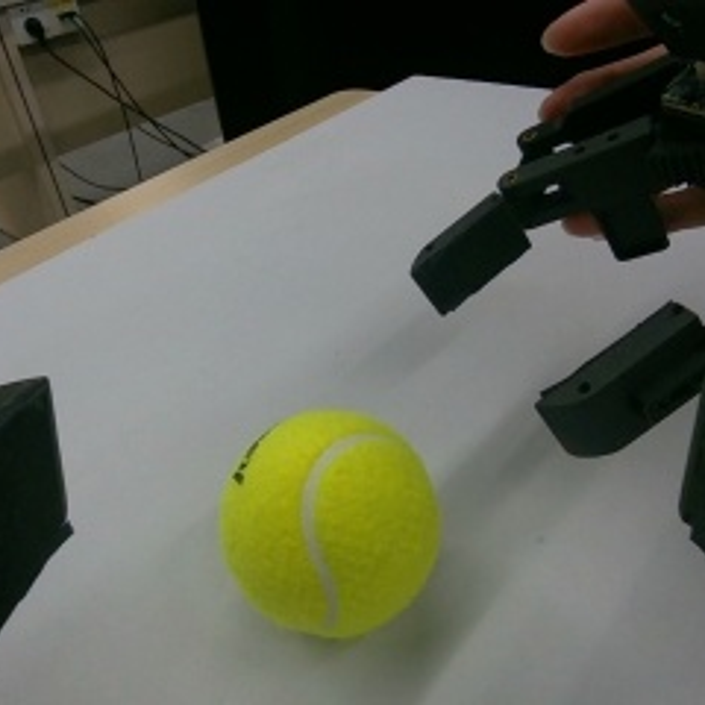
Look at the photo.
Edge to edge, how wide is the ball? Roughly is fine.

0.06m

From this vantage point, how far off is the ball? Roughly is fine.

0.17m

